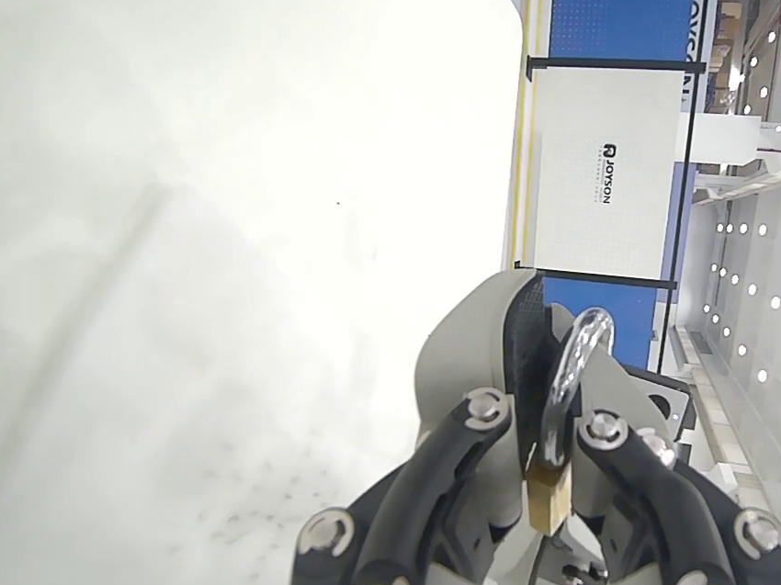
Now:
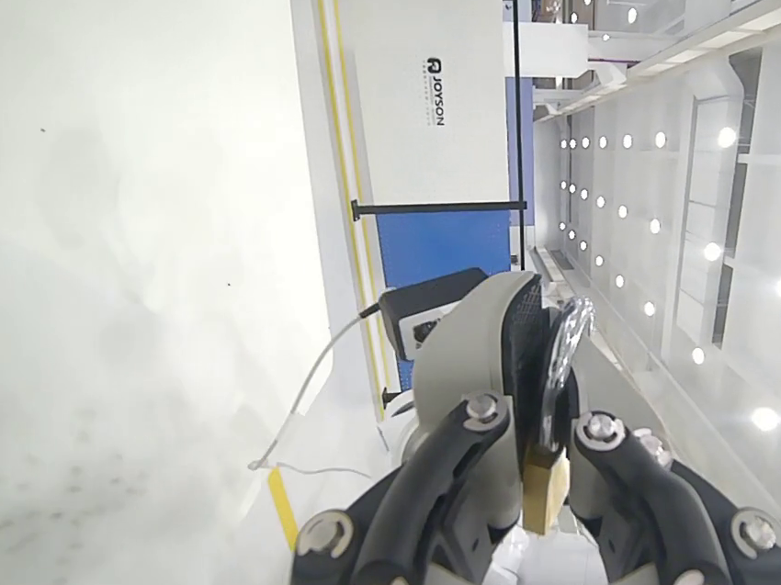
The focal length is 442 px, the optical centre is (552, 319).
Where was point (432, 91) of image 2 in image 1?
[603, 173]
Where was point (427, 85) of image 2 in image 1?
[600, 168]
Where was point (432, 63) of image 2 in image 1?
[608, 148]
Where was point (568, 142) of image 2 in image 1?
[725, 227]
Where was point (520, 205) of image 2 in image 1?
[670, 284]
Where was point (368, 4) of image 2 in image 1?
[561, 95]
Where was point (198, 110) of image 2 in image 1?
[439, 192]
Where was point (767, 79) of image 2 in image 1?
out of view
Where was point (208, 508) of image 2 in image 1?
hidden
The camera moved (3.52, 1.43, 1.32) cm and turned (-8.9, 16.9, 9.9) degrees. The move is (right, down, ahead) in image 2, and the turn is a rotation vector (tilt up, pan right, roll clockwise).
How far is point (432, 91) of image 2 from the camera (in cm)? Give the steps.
In image 1: (603, 173)
Lens distortion: small
Without the rotation = (603, 173) rotated by (8.9, -16.9, -9.9) degrees = (436, 93)
Shift in x = 436 − 432 = 4 px, too small to triangulate
Estimated depth ≈ 248.5 cm
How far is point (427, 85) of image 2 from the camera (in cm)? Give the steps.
In image 1: (600, 168)
Lens distortion: small
Without the rotation = (600, 168) rotated by (8.9, -16.9, -9.9) degrees = (432, 87)
Shift in x = 432 − 427 = 5 px, too small to triangulate
Estimated depth ≈ 247.0 cm
